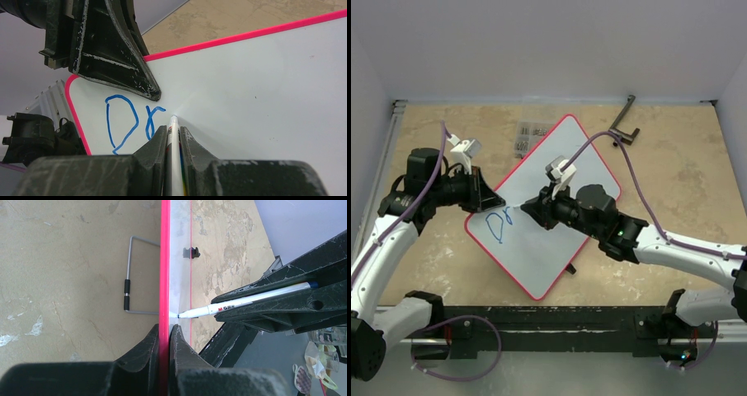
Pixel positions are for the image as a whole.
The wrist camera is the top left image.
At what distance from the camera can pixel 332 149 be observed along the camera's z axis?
0.162 m

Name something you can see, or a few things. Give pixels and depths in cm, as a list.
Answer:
- white marker (173, 139): 11.4 cm

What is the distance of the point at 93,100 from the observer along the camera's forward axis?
0.197 m

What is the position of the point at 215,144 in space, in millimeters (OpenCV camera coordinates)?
(40, 46, 184)

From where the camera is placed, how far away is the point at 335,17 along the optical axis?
13.5 cm

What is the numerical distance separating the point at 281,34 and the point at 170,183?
14.4 cm

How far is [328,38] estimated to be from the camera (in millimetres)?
140

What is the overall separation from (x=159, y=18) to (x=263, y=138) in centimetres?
61.0

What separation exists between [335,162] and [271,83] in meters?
0.098

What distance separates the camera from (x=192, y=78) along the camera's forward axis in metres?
0.170

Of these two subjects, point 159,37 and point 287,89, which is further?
point 159,37

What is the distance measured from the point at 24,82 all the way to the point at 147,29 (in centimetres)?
42.7

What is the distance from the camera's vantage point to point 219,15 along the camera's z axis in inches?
21.10

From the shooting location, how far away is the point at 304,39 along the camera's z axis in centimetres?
14.3

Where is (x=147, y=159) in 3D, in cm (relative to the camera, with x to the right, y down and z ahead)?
(-1.3, 2.6, 7.9)

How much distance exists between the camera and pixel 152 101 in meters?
0.184

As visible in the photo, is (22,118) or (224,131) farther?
(22,118)

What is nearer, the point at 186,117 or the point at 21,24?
the point at 186,117
